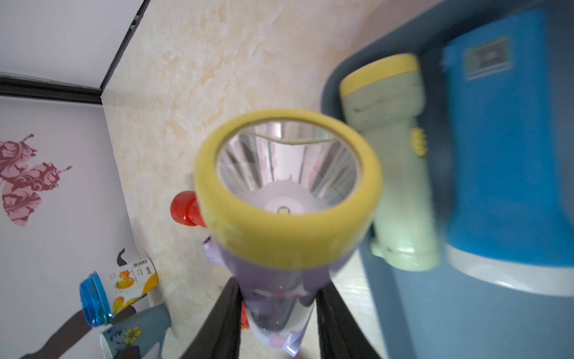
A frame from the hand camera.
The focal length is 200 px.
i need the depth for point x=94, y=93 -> Around 546 millimeters.
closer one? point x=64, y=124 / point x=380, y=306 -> Point x=380, y=306.
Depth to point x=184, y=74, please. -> Around 304 millimeters.
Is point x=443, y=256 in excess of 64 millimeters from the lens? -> Yes.
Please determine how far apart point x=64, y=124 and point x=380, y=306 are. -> Around 750 millimeters.
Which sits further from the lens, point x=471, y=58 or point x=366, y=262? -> Point x=366, y=262.
